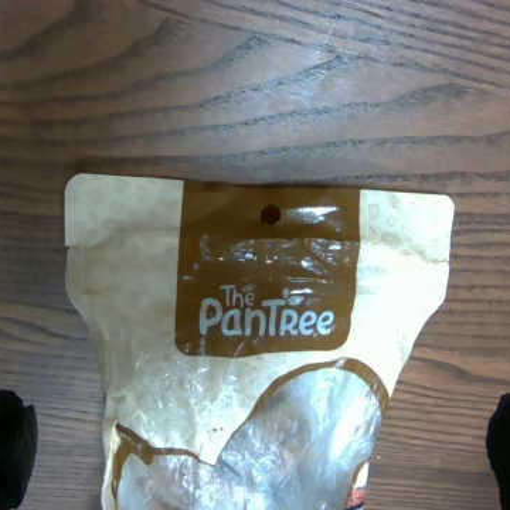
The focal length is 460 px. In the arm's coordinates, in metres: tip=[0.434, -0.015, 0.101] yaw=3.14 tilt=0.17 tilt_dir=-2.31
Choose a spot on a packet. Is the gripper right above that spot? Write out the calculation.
Packet: at (255, 292)
Going straight down, the gripper lands at: (219, 277)
Error right in the image ≈ 0.013 m
Error up in the image ≈ -0.006 m
Image right, in the arm's axes = (cos(yaw), sin(yaw)) = (cos(3.14), sin(3.14)) = (-1.000, 0.002)
Image up, in the arm's axes = (-sin(yaw), cos(yaw)) = (-0.002, -1.000)
Move = error right · image right + error up · image up = 0.013 · (-1.000, 0.002) + (-0.006) · (-0.002, -1.000) = (-0.013, 0.006) m
Goal = tip + move = (0.434, -0.015) + (-0.013, 0.006) = (0.421, -0.009) m
Distance to move = √((-0.013)² + 0.006²) = 0.014 m
Lined up (within 0.02 m)? 0.014 < 0.02, so yes
